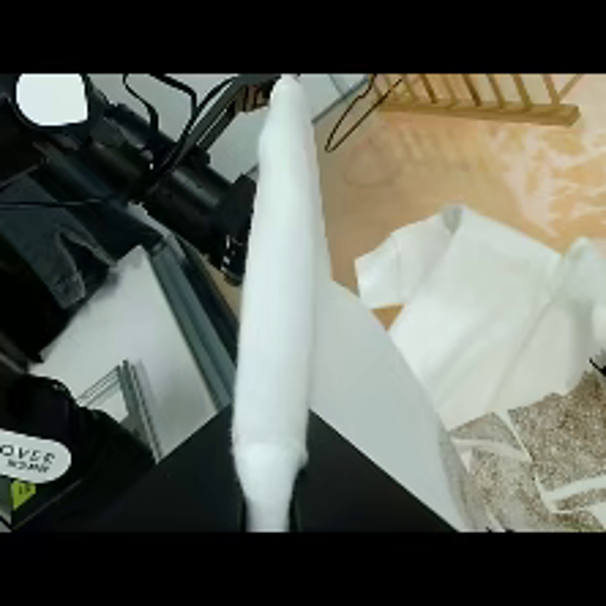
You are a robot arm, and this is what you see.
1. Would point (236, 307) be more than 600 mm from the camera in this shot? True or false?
True.
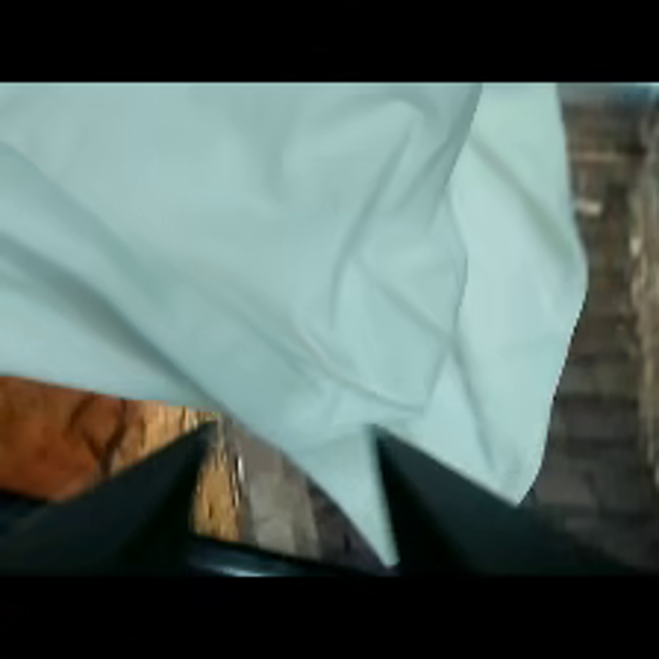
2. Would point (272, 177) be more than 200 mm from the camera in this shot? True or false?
True.
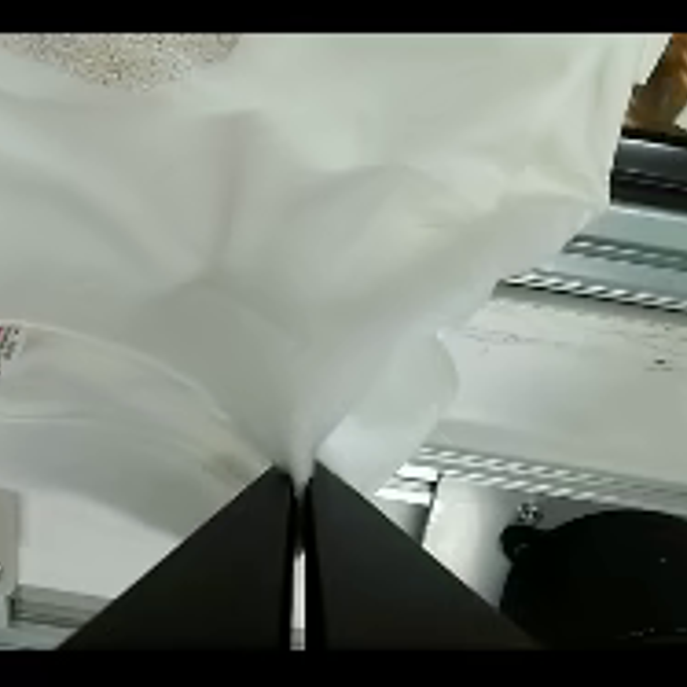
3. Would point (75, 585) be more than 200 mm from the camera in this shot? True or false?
True.
